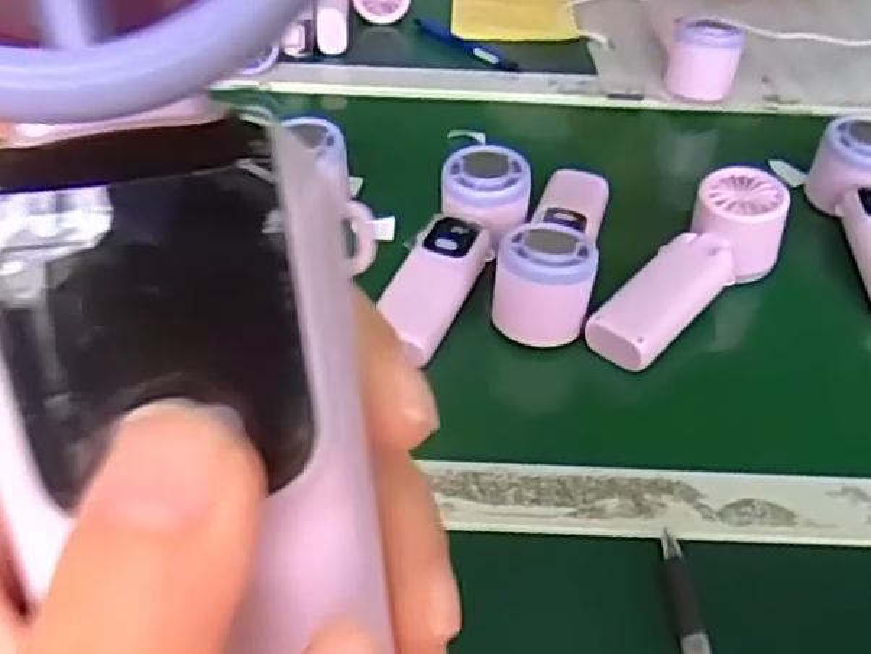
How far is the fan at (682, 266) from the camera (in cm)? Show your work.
Opposite edges: (774, 176), (619, 367)
Actual size ≈ 14.9 cm
Size in the image = √((774 − 619)² + (367 − 176)²) = 246 px
Focal length ≈ 900 px
Distance from the camera = focal length × actual size ÷ size in the image = 900 × 14.9 ÷ 246 = 54.5 cm
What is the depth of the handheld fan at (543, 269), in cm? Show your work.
Opposite edges: (564, 168), (536, 348)
Actual size ≈ 11.6 cm
Size in the image = √((564 − 536)² + (348 − 168)²) = 182 px
Distance from the camera = focal length × actual size ÷ size in the image = 900 × 11.6 ÷ 182 = 57.4 cm
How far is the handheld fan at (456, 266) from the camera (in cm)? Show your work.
Opposite edges: (513, 150), (412, 360)
Actual size ≈ 14.2 cm
Size in the image = √((513 − 412)² + (360 − 150)²) = 233 px
Distance from the camera = focal length × actual size ÷ size in the image = 900 × 14.2 ÷ 233 = 54.8 cm
